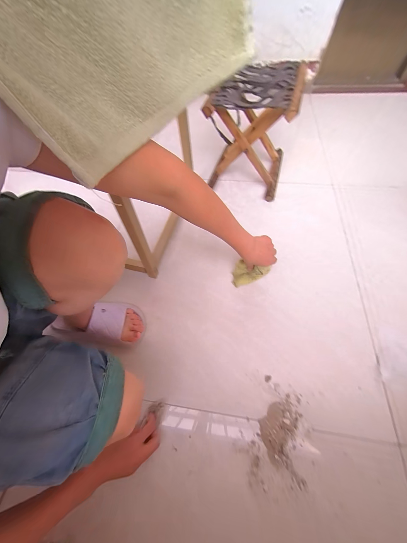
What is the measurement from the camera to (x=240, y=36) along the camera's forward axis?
0.812ft

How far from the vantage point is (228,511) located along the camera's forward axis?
36.9 centimetres

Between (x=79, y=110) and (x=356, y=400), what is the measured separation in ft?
2.192

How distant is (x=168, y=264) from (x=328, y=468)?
0.607 meters

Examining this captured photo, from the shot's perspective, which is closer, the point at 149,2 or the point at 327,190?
the point at 149,2

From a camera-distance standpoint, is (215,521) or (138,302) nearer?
(215,521)

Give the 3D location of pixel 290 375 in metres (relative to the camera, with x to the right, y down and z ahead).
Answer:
(0.212, 0.254, 0.467)

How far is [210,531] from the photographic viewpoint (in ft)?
1.176

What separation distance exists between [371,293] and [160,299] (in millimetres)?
611

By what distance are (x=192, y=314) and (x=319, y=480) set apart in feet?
1.394

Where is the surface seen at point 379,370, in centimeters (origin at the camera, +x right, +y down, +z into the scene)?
(41.7, 23.3, 45.3)

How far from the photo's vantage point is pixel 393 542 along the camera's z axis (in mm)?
344

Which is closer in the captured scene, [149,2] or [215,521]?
[149,2]

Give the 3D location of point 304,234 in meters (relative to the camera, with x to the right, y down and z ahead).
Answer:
(0.348, -0.126, 0.659)

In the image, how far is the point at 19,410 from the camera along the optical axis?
243mm

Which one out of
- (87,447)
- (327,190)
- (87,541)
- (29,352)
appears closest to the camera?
(87,447)

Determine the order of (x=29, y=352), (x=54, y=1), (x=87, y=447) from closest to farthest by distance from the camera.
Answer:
1. (x=54, y=1)
2. (x=87, y=447)
3. (x=29, y=352)

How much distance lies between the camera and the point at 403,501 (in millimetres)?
366

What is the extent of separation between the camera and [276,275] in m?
0.589

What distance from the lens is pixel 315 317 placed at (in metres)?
0.526

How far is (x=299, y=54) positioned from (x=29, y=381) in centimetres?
169.0

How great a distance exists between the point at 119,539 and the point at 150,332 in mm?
373

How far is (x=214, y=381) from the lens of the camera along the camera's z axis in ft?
1.539
